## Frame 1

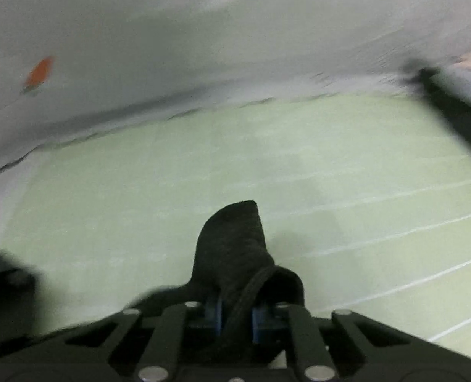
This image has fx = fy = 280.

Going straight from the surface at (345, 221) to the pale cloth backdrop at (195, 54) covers 30.5 centimetres.
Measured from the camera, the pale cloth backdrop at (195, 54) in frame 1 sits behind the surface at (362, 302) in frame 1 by 20.3 centimetres.
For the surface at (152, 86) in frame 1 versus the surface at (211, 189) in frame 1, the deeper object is the surface at (152, 86) in frame 1.
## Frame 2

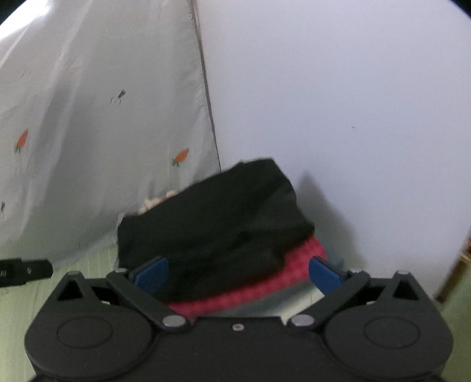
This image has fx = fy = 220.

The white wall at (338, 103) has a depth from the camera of 25.6 centimetres.
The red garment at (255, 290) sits 23.9 centimetres from the camera.
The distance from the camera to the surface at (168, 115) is 57.1 centimetres.
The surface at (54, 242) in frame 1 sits 24.5 centimetres from the camera.
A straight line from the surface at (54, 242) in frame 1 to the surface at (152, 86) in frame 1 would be 26.4 centimetres long.
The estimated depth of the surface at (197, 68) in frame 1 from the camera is 39.3 centimetres.
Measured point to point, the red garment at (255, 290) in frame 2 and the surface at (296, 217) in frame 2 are 10.7 centimetres apart.
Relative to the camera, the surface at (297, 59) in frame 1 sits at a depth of 40.8 centimetres.
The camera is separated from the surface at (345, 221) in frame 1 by 22.9 centimetres.
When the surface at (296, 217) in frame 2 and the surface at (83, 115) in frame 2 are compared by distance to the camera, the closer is the surface at (296, 217) in frame 2.
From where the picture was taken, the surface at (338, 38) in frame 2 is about 20.2 centimetres away.
